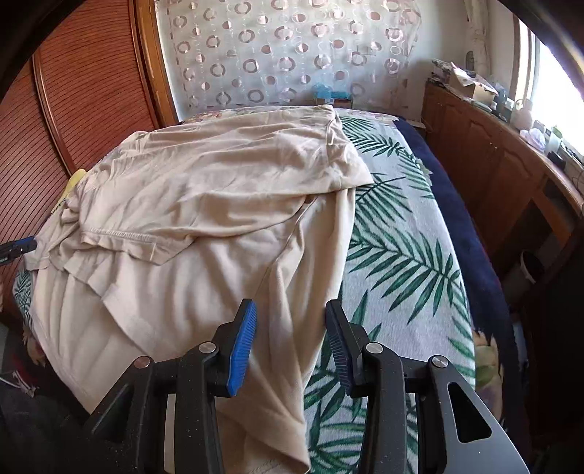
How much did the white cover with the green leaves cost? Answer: I can't tell what the cover cost from the photo.
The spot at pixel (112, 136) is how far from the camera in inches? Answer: 29.5 in
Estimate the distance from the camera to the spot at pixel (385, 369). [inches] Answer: 2.6 in
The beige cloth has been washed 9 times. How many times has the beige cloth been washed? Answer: 9 times
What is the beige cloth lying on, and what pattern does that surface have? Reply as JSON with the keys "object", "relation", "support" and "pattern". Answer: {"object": "beige cloth", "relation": "on", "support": "white covered surface", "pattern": "green leaves"}
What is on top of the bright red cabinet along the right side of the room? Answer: The cabinet on the right is brown wood, not bright red, and it has assorted small items on top.
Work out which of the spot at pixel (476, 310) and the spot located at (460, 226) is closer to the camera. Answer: the spot at pixel (476, 310)
